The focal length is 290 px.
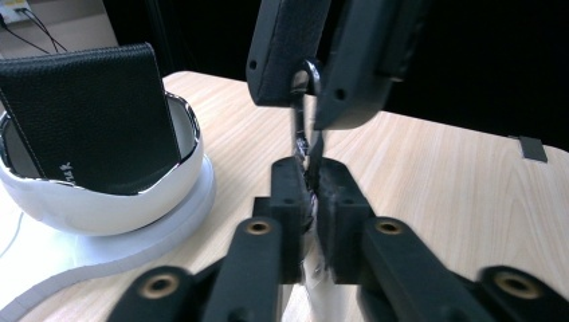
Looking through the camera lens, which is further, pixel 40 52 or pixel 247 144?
pixel 40 52

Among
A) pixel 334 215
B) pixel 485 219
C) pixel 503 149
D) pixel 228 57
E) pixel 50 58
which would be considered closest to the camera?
pixel 334 215

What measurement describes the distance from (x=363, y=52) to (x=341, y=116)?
0.61 inches

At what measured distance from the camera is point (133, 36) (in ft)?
3.74

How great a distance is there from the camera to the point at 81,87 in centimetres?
19.5

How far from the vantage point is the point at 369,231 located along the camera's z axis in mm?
71

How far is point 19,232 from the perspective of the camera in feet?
0.76

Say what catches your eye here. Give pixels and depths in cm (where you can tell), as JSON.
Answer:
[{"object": "chrome-rimmed bowl", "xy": [101, 207], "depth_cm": 18.6}, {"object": "ring", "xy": [309, 81]}, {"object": "black wallet", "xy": [94, 113], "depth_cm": 20.5}]

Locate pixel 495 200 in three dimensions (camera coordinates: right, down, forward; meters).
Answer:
(0.197, 0.037, 0.269)

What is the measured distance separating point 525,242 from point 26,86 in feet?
1.22

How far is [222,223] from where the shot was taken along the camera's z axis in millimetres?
254

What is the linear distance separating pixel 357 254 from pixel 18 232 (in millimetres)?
280

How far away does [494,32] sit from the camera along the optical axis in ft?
1.91

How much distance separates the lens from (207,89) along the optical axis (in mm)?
470

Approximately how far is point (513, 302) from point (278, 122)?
1.127 feet

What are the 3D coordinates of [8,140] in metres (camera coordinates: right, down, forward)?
(-0.174, -0.013, 0.183)

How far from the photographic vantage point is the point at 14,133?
187 millimetres

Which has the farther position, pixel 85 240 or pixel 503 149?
pixel 503 149
